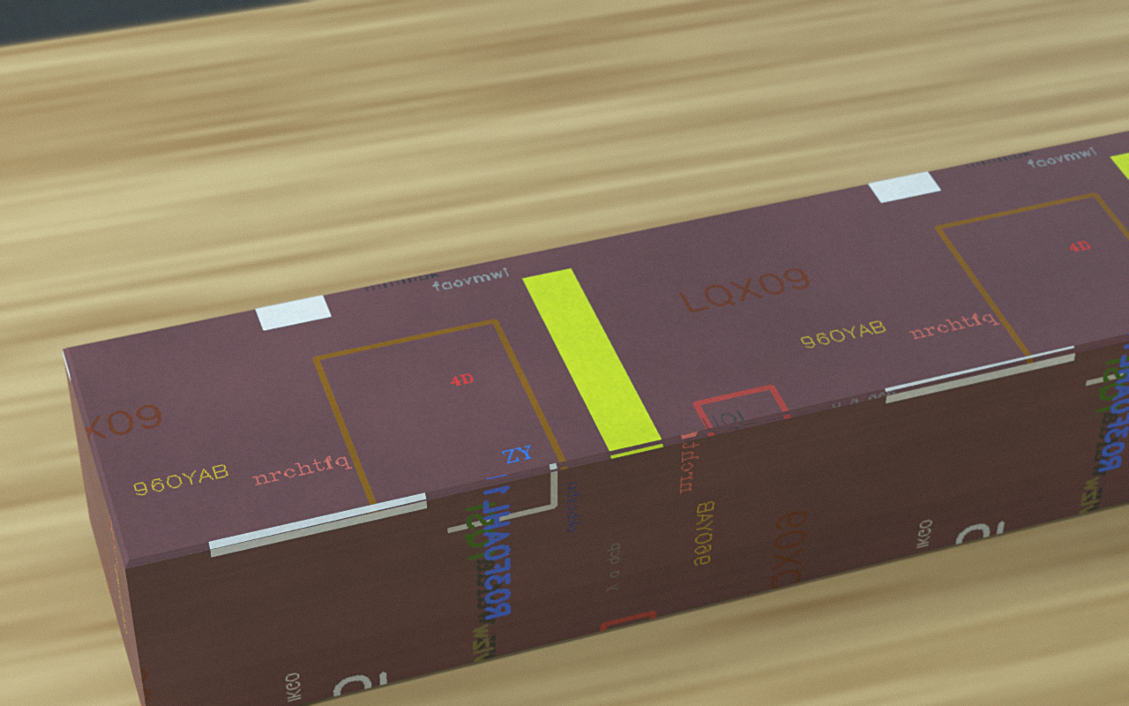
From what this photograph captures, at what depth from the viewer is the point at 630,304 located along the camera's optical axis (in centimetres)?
39.2

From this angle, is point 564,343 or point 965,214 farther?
point 965,214

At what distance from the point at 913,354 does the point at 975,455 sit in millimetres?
21

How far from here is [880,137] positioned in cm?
48.9

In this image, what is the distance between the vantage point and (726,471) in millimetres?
377

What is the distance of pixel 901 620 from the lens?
39.4 centimetres

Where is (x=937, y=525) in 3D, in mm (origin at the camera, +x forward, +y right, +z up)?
(401, 59, -27)

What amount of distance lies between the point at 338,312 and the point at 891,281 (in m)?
0.086

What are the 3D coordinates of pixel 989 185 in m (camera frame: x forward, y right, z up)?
(0.415, 0.069, 0.027)

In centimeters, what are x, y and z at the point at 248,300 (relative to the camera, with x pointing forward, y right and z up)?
(45.0, -5.6, 0.9)

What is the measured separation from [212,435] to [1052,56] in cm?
21.7

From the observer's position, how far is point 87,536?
1.333ft

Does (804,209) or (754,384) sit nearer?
(754,384)

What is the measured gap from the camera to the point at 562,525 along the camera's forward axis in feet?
1.223

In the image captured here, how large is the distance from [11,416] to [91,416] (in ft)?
0.198

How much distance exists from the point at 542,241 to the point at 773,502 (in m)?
0.097

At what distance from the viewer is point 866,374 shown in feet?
1.247

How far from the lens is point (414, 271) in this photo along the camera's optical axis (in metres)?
0.457

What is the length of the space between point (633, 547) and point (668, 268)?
4.6 centimetres

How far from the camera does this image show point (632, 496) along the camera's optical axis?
0.374m
